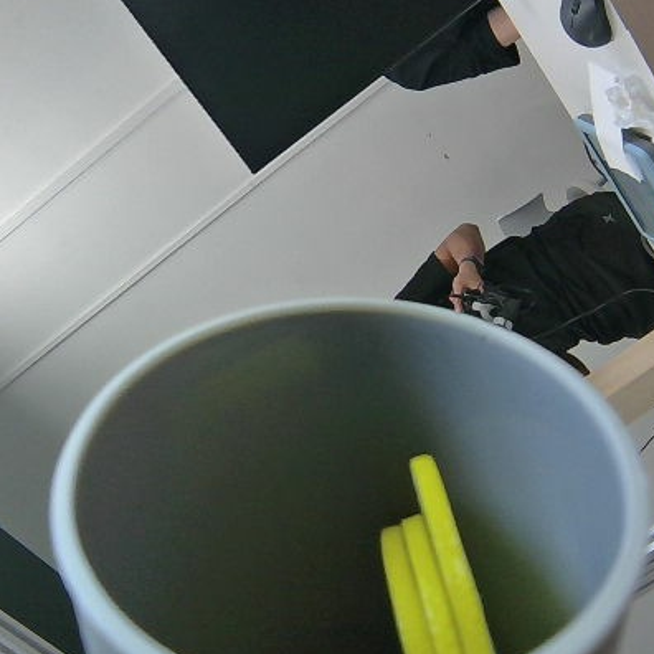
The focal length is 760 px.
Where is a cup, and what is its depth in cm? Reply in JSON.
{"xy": [360, 311], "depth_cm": 13.7}
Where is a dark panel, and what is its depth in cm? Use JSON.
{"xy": [246, 17], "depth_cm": 69.7}
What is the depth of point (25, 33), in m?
2.460
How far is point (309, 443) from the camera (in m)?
0.144
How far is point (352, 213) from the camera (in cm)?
274.9
